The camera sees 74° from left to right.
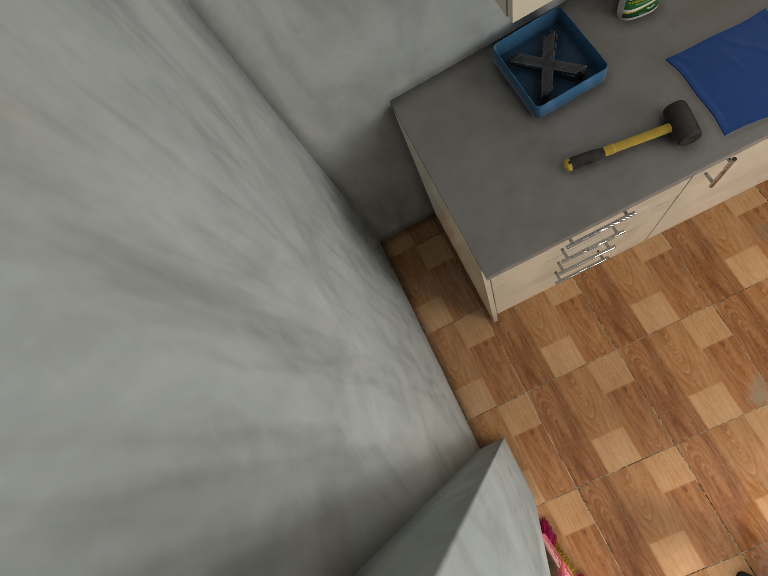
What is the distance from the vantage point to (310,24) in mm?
1161

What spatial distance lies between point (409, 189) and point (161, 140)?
1574mm

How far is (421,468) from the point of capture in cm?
93.3

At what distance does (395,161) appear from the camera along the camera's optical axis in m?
1.829

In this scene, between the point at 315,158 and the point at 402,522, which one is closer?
the point at 402,522

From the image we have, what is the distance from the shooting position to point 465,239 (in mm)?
1356

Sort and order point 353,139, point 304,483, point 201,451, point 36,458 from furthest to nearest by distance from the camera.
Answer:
1. point 353,139
2. point 304,483
3. point 201,451
4. point 36,458

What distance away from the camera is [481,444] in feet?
6.844

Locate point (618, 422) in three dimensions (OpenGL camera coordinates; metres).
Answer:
(0.915, -0.525, -1.980)

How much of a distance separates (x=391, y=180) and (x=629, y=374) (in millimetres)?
1210

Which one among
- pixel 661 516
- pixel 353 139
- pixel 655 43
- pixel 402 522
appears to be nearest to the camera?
pixel 402 522

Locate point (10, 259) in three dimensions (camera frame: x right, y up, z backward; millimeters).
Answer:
(-201, 15, -273)

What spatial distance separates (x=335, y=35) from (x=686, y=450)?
6.147 ft

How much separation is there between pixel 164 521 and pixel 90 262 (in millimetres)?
171

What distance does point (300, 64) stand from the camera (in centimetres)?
125.2

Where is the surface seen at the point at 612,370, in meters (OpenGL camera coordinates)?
(0.914, -0.330, -2.028)

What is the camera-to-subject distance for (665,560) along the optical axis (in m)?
1.839

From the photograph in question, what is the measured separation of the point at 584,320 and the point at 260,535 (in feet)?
6.441

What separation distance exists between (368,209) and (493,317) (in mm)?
674

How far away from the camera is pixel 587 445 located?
1989mm

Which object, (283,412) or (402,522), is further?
(402,522)

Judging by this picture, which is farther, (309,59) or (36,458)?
(309,59)

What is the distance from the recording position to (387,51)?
4.381ft
